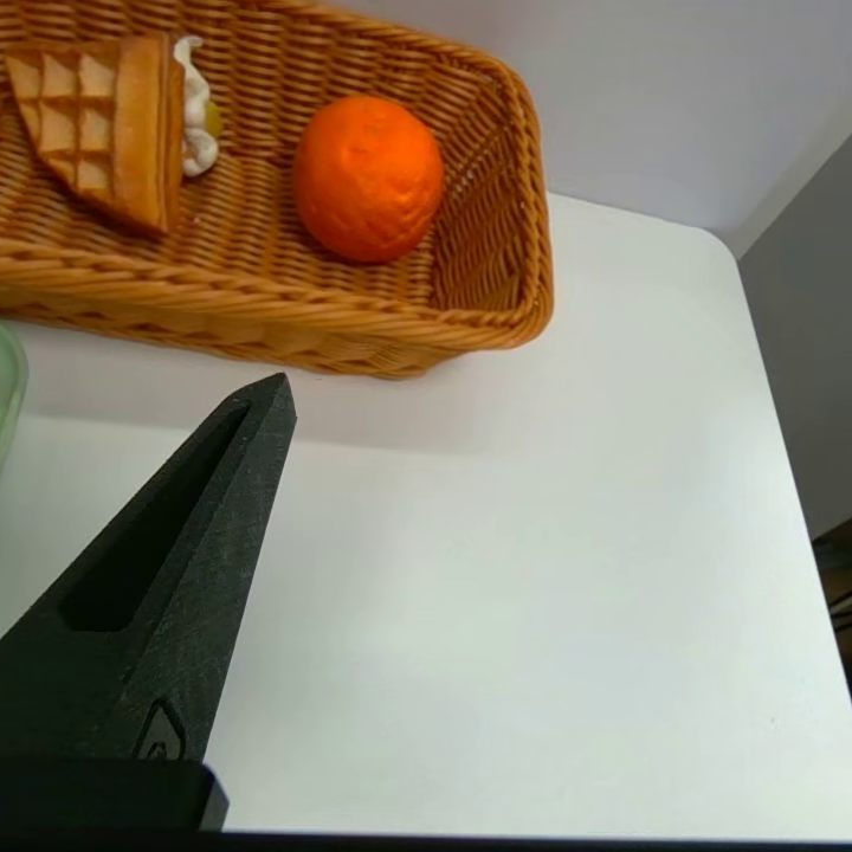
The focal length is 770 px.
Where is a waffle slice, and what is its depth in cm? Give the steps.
Pixel: (98, 90)
Edge pixels: (34, 145), (180, 131)
Size in the image = sqrt((180 - 34)**2 + (145 - 131)**2) = 147 px
Real size ~ 6.3 cm
Distance from the camera = focal length * real size / size in the image = 770 * 6.3 / 147 = 33.0 cm
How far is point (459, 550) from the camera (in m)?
0.362
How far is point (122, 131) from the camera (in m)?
0.335
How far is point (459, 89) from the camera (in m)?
0.417
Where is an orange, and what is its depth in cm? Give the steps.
Pixel: (366, 152)
Edge pixels: (368, 96), (368, 262)
Size in the image = 262 - 96 = 166 px
Real size ~ 7.7 cm
Distance from the camera = focal length * real size / size in the image = 770 * 7.7 / 166 = 35.7 cm
